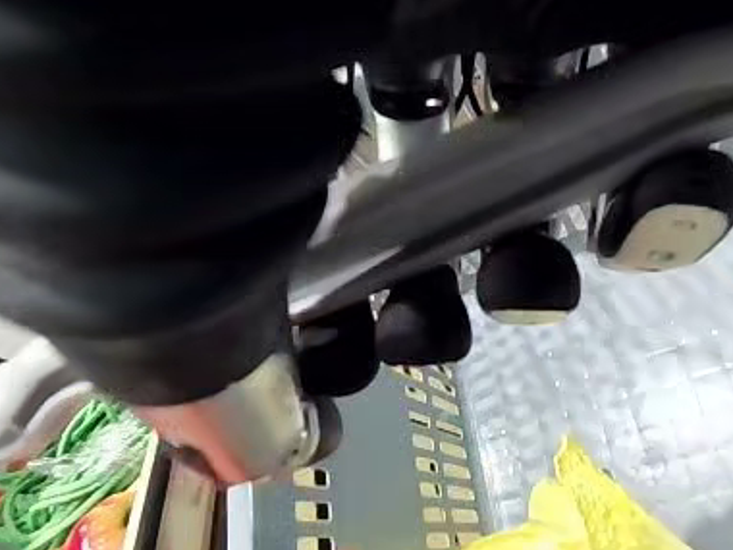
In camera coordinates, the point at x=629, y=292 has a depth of 336 mm.
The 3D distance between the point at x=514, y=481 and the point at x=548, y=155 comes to 288 mm.
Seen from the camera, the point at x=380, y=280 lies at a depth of 97 mm.
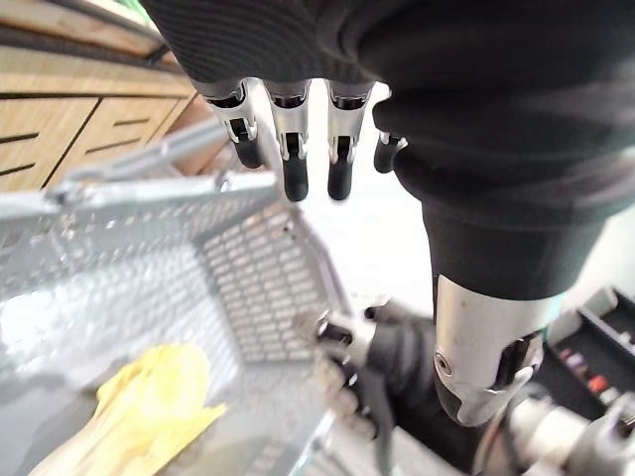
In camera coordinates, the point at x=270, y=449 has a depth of 301 mm.
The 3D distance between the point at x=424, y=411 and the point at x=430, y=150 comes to 190 mm.
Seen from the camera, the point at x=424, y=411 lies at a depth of 197 mm.
